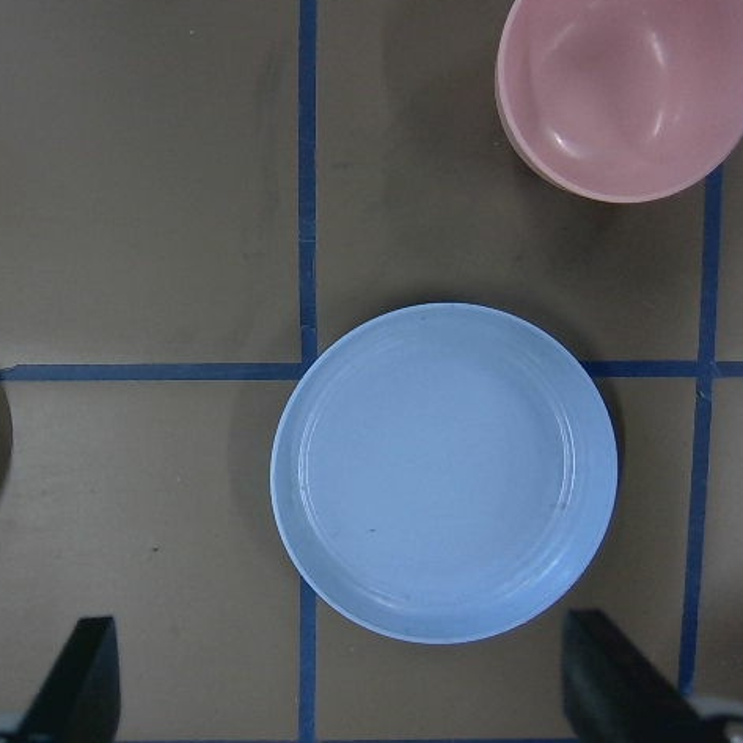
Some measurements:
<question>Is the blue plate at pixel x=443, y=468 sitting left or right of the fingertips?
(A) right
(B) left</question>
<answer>A</answer>
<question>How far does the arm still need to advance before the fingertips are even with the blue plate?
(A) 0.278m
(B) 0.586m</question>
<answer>A</answer>
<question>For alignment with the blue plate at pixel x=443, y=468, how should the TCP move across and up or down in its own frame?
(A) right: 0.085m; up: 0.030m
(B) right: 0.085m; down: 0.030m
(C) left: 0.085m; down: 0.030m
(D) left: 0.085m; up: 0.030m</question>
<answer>B</answer>
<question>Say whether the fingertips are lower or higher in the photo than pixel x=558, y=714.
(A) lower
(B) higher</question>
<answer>B</answer>
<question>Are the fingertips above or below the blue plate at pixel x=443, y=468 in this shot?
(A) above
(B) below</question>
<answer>B</answer>
